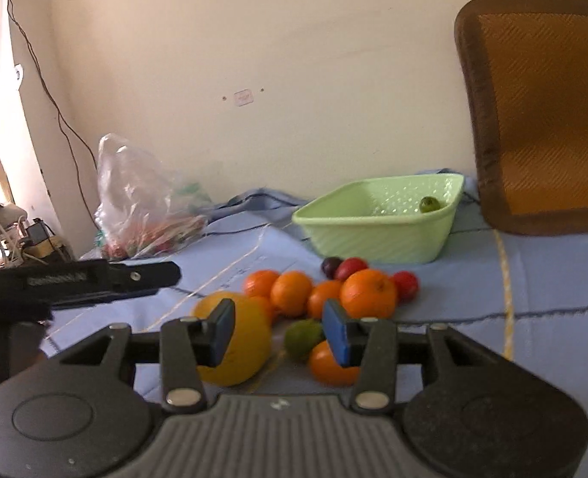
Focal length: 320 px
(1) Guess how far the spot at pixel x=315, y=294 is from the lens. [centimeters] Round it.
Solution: It's roughly 25 cm from the lens.
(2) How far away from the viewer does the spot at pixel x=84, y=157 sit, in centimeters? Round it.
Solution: It's about 74 cm away.
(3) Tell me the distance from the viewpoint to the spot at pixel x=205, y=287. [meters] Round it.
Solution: That's 0.36 m.
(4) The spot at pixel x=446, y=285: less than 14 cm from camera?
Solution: nope
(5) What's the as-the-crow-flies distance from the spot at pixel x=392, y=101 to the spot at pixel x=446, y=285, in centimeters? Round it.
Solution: Close to 29 cm.
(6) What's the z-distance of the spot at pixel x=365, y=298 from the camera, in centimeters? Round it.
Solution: Its depth is about 22 cm.
